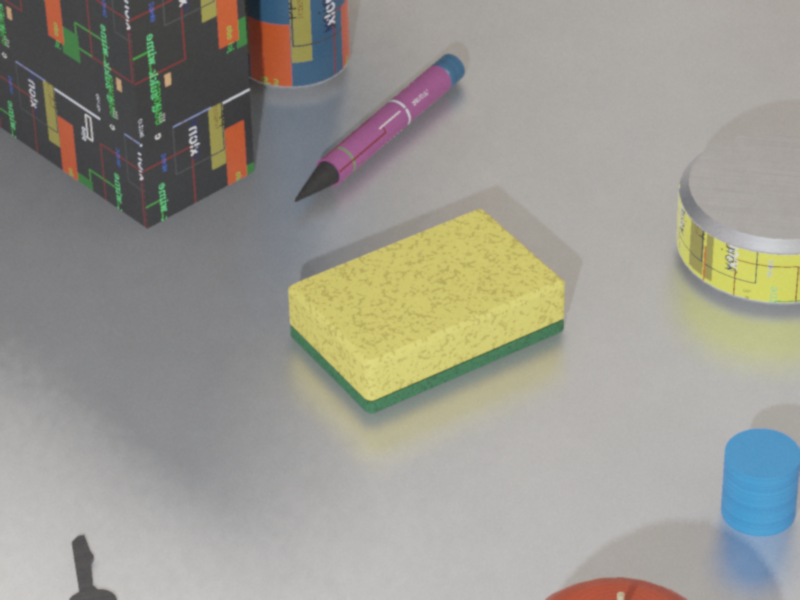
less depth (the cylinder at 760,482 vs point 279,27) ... cylinder at 760,482
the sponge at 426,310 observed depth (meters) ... 1.22
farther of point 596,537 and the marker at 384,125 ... marker at 384,125
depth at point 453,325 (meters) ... 1.21
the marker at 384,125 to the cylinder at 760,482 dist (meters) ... 0.30
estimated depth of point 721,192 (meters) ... 1.27
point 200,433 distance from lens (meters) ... 1.20
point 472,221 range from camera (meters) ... 1.27
